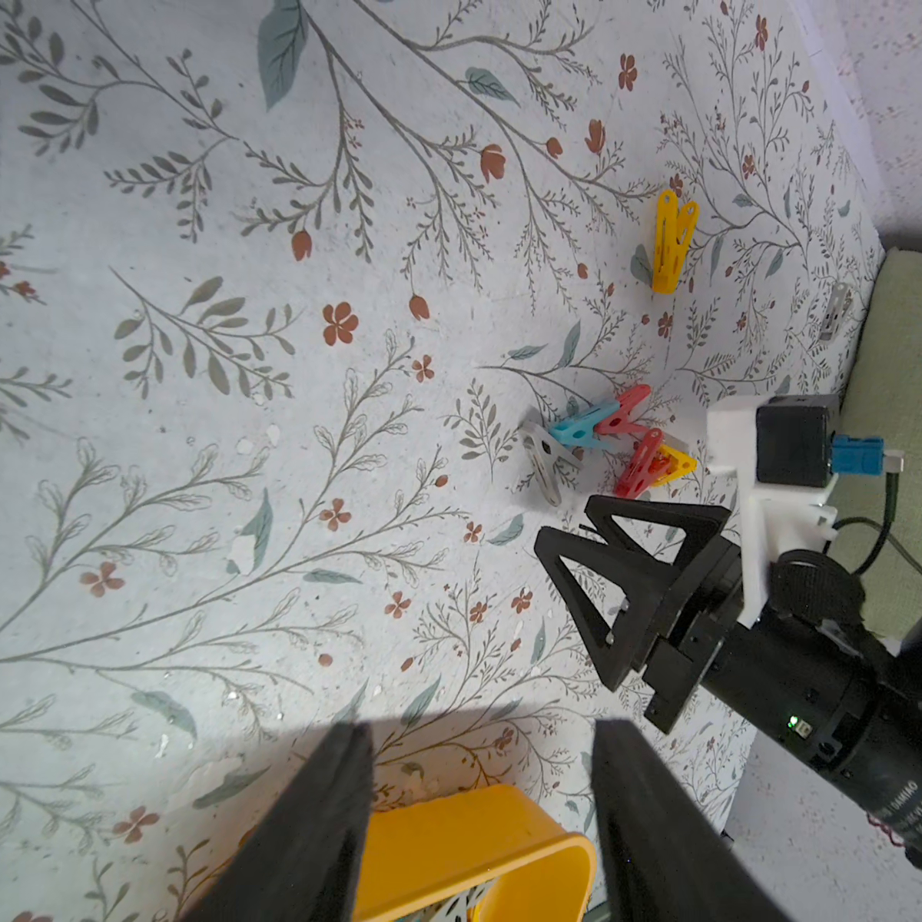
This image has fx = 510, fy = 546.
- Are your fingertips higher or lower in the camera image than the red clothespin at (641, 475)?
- Lower.
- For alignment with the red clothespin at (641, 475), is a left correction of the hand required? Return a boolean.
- False
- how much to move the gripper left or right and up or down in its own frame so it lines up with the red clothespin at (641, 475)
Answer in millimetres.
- 102 mm to the right; 85 mm down.
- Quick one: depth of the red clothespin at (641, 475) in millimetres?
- 360 mm.
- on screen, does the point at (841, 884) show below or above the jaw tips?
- Below.
